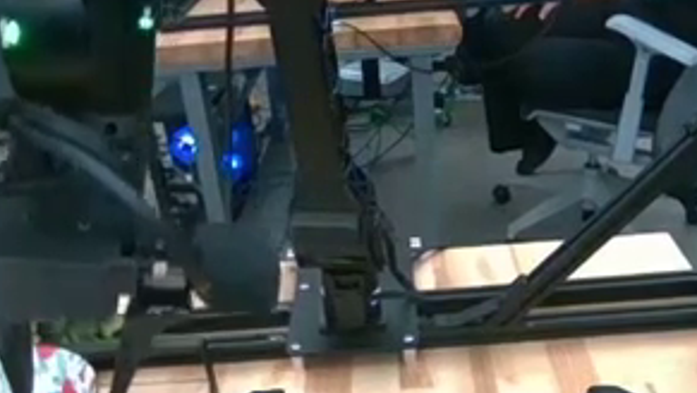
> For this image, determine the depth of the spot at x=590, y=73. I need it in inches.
80.9 in from the camera.
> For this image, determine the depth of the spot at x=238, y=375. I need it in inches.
28.7 in from the camera.
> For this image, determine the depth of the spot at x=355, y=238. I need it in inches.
25.7 in from the camera.
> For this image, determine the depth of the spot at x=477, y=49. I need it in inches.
83.7 in from the camera.
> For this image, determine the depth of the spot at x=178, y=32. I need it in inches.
78.6 in from the camera.
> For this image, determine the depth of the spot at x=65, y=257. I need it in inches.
12.1 in from the camera.
